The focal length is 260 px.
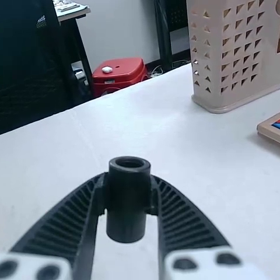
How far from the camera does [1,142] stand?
0.390 metres

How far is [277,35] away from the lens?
296 millimetres

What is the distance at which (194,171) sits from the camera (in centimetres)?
26.3

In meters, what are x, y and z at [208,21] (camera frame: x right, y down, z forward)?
(0.070, -0.122, 0.274)

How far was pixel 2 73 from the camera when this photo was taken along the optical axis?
0.672m

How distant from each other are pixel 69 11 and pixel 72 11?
0.057 ft

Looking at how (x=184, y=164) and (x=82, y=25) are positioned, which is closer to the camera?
(x=184, y=164)

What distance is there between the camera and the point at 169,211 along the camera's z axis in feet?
0.333

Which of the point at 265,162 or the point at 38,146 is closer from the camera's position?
the point at 265,162

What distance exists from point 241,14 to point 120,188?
235 mm

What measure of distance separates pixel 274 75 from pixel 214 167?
0.514 ft

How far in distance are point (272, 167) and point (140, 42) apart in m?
1.525

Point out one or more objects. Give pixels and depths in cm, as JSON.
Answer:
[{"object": "upright black sleeve", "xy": [128, 201], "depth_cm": 11.9}, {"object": "beige perforated basket", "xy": [238, 47], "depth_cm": 28.5}]

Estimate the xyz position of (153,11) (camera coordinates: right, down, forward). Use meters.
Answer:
(0.079, -0.773, 1.589)

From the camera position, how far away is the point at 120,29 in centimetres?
153.4

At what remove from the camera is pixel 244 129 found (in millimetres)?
298

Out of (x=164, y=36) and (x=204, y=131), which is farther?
(x=164, y=36)

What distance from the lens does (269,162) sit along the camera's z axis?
0.826 ft
